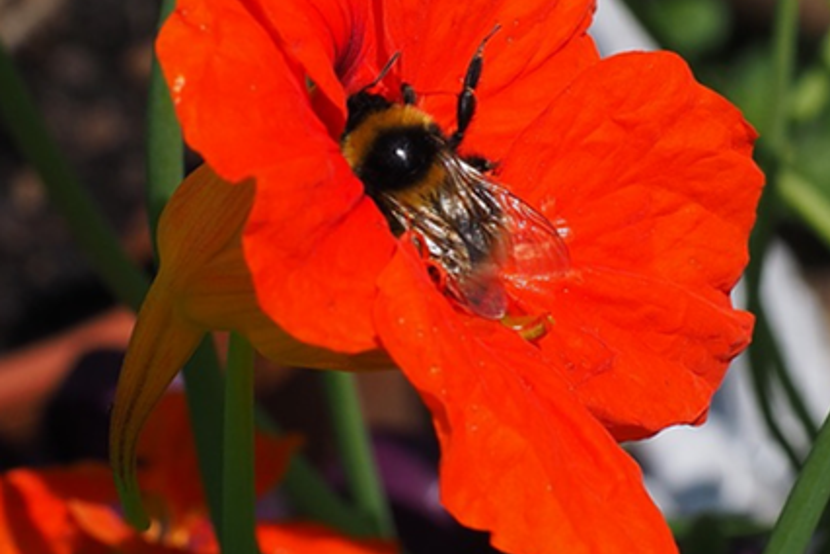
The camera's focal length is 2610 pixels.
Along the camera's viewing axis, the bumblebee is 0.173 metres out.
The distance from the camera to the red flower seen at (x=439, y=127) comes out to 0.174 metres.
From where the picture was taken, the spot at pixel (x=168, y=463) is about 0.209 metres away.
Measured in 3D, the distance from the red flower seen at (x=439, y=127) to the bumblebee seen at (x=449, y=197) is 0.005 metres.
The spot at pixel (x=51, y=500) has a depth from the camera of 0.194 metres.
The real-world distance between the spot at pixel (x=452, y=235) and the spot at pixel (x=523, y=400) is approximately 0.022 metres.
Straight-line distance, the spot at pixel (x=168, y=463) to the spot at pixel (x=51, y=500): 0.016 metres.
